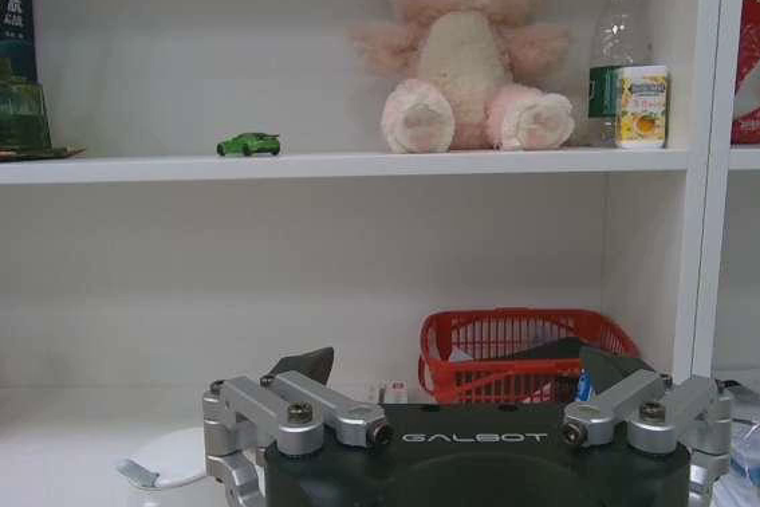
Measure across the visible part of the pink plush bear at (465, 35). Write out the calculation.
Physical size ~ 23.1 cm
Endpoints: (357, 43), (564, 28)
Size in pixels = sqrt((564 - 357)**2 + (43 - 28)**2) = 208 px
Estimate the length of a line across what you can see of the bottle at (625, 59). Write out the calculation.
Physical size ~ 5.7 cm
Endpoints: (592, 58), (648, 61)
Size in pixels = sqrt((648 - 592)**2 + (61 - 58)**2) = 56 px
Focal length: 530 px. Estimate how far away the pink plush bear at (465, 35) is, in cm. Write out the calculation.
Distance from the camera = focal length * physical size / size in pixels = 530 * 23.1 / 208 = 58.9 cm
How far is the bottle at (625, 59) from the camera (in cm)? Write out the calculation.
Distance from the camera = focal length * physical size / size in pixels = 530 * 5.7 / 56 = 53.9 cm
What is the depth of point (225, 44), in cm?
69.3
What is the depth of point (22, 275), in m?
0.76
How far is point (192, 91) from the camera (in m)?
0.71
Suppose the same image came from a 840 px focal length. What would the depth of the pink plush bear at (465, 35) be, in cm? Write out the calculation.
Distance from the camera = focal length * physical size / size in pixels = 840 * 23.1 / 208 = 93.3 cm
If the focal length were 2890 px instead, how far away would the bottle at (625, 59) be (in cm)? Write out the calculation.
Distance from the camera = focal length * physical size / size in pixels = 2890 * 5.7 / 56 = 294.2 cm
